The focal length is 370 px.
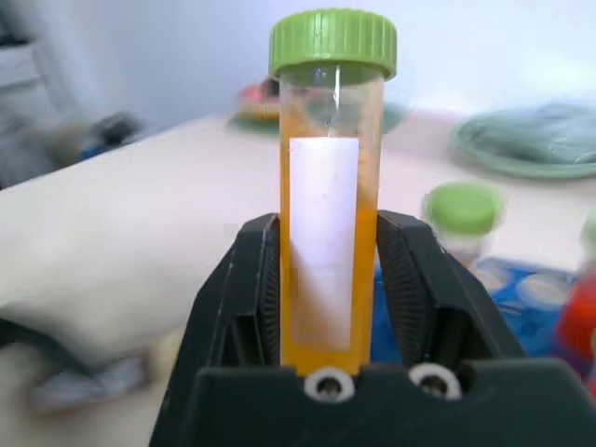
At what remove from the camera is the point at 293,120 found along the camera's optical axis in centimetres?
9.2

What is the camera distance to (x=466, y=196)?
6.94 inches

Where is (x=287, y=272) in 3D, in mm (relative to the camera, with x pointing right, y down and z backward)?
(-2, 14, -100)

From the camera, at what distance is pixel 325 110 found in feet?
0.29

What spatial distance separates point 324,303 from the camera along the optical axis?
0.10 m

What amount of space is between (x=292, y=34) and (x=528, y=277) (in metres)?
0.22

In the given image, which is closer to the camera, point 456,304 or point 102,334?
point 456,304

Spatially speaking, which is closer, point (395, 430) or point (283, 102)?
point (395, 430)

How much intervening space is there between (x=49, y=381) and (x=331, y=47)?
257 millimetres

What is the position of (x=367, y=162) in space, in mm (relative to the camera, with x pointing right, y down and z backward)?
(18, -15, -93)

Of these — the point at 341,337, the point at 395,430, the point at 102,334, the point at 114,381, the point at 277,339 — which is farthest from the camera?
the point at 102,334

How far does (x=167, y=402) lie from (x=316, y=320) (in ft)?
0.15

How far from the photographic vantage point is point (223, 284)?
7.1 cm

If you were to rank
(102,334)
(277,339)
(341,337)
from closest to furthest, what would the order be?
1. (277,339)
2. (341,337)
3. (102,334)

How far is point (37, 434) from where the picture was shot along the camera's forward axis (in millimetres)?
221

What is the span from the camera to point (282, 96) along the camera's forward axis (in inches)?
3.69

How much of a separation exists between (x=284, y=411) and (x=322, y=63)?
71 mm

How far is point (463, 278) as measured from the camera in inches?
2.73

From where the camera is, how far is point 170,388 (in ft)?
0.20

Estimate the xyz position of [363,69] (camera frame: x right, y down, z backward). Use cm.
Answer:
(1.6, -3.6, -8.6)

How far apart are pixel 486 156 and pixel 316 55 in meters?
0.42

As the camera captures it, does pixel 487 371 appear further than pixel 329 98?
No

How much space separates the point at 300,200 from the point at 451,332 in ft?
0.15
